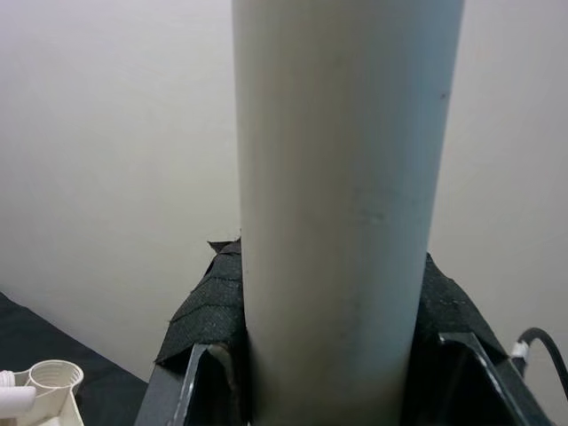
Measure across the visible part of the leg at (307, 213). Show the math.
Physical span: about 3.2 cm
Endpoints: (241, 213), (431, 213)
Apparent span = 431 - 241 = 190 px
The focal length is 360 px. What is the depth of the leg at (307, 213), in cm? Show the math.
Distance = focal length * physical span / apparent span = 360 * 3.2 / 190 = 6.1 cm
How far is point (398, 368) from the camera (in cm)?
6.3
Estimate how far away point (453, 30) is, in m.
0.061
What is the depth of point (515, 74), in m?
0.437
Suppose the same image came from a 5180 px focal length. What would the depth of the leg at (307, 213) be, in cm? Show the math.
Distance = focal length * physical span / apparent span = 5180 * 3.2 / 190 = 87.2 cm
